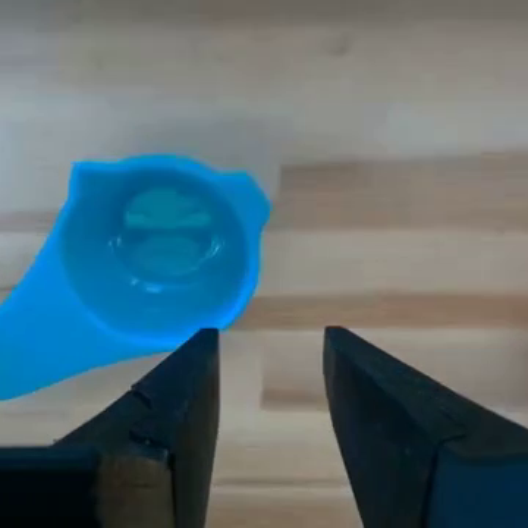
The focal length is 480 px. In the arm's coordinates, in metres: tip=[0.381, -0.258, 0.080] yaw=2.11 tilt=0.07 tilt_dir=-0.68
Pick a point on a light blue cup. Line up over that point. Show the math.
Light blue cup: at (143, 273)
Spot straight below the gripper: (273, 233)
Offset right in the picture ~ -0.047 m
Offset up in the picture ~ -0.008 m
Picture right, in the arm's axes = (cos(yaw), sin(yaw)) = (cos(2.11), sin(2.11)) = (-0.513, 0.858)
Picture up, in the arm's axes = (-sin(yaw), cos(yaw)) = (-0.858, -0.513)
Move = offset right * picture right + offset up * picture up = -0.047 * (-0.513, 0.858) + (-0.008) * (-0.858, -0.513) = (0.031, -0.036) m
Target = tip + move = (0.381, -0.258) + (0.031, -0.036) = (0.412, -0.294) m
Length of the move = sqrt(0.031**2 + (-0.036)**2) = 0.048 m
Lined up before moving (within 0.02 m)? 0.048 >= 0.02, so no
